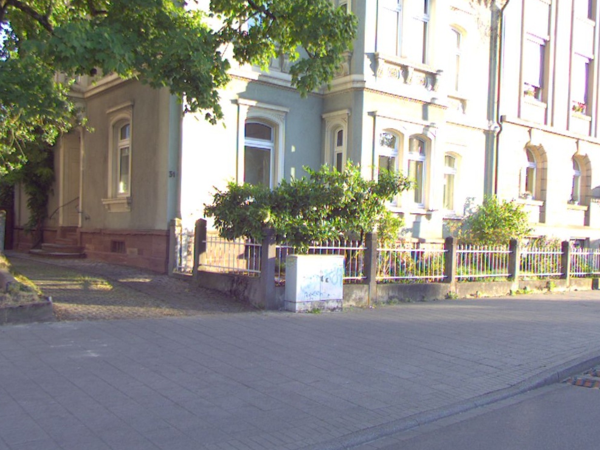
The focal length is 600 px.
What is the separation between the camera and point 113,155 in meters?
15.8

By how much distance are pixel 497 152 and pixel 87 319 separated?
16.7 m

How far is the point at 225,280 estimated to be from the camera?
11.4m

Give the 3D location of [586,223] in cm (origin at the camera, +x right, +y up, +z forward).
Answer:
(1152, 4, 2558)

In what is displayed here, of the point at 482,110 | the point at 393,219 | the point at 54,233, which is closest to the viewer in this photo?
the point at 393,219

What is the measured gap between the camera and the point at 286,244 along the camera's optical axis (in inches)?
424

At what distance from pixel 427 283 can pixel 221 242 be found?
4.75m

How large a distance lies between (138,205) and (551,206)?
645 inches

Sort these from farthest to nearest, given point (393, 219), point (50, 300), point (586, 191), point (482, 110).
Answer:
1. point (586, 191)
2. point (482, 110)
3. point (393, 219)
4. point (50, 300)

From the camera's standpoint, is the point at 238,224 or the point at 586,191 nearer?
the point at 238,224

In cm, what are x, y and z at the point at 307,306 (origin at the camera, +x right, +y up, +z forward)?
(11, -138, 1057)

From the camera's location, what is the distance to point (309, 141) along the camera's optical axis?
1593 cm

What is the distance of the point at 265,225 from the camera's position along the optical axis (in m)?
10.5

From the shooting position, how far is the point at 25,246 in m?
21.5

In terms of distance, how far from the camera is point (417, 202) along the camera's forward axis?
1705 centimetres

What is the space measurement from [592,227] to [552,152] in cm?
419

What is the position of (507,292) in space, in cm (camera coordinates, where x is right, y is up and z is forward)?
(498, -159, 1504)

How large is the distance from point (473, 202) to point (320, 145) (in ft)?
22.9

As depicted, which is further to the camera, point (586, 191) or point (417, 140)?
point (586, 191)

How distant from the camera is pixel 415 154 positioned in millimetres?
16938

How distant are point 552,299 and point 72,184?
14089mm

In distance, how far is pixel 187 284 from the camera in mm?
11849
